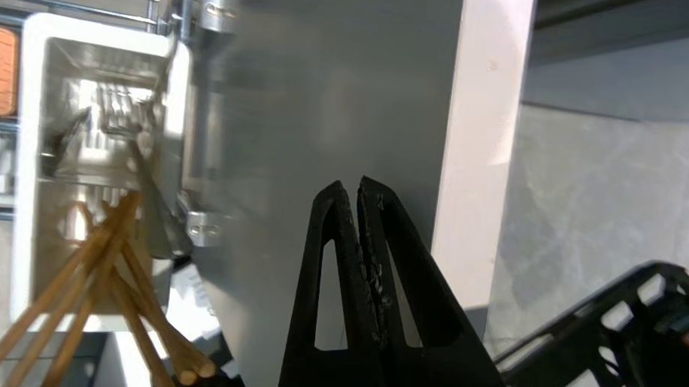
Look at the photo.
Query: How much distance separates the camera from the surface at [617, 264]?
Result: 113 cm
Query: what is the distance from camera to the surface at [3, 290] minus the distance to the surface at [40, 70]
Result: 47 cm
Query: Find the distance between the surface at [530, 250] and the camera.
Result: 106 cm
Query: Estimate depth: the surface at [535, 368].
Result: 40 cm
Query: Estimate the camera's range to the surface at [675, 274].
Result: 47 cm
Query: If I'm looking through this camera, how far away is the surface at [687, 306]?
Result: 45 cm
